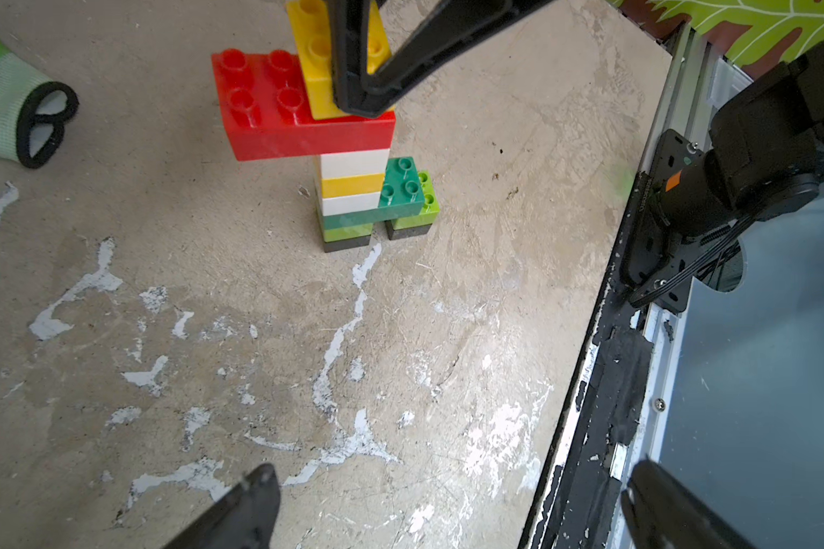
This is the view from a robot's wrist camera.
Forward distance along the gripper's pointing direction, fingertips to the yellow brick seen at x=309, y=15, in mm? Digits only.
84

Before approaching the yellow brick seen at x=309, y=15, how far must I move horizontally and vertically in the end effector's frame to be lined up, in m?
0.051 left and 0.107 up

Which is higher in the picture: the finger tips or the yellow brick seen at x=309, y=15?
the yellow brick seen at x=309, y=15

